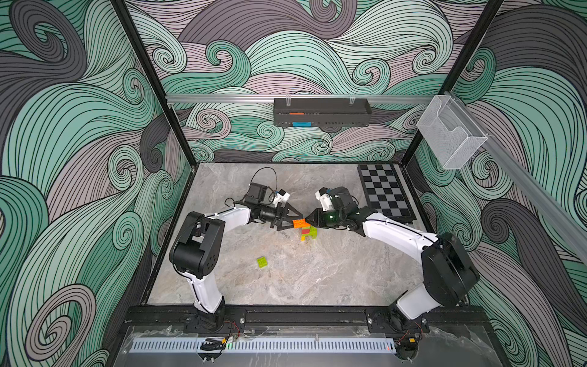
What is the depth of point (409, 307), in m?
0.606
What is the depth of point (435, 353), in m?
0.694
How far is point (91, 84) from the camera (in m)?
0.637
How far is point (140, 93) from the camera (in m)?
0.845
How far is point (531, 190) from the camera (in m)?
0.595
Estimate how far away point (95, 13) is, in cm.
65.0
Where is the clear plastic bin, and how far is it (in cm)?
(452, 136), 78.7 cm
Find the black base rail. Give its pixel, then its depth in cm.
(319, 318), 76.2 cm
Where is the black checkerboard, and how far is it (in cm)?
(385, 192), 106.2 cm
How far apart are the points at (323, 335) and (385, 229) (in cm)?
43.5
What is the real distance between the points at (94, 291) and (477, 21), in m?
1.492
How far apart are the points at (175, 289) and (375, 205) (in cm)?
88.3
